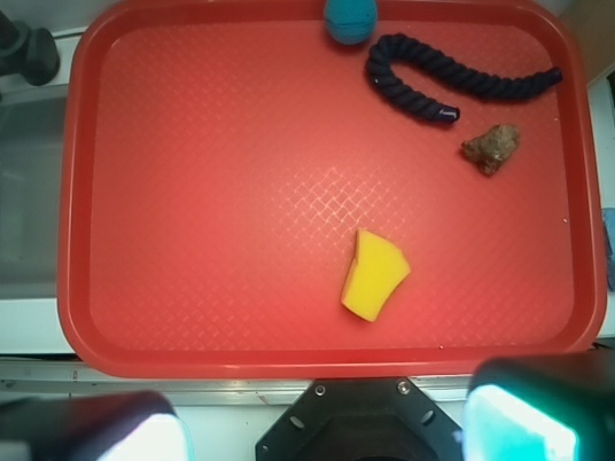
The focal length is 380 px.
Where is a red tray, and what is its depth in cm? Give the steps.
Pixel: (588, 229)
Edge pixels: (62, 189), (597, 189)
Apparent size = 597 - 62 = 535 px
Physical size ≈ 41.4 cm
Distance from the camera = focal length × physical size / apparent size = 380 × 41.4 / 535 = 29.4 cm
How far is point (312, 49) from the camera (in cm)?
30.0
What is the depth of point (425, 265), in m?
0.292
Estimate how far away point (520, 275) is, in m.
0.292
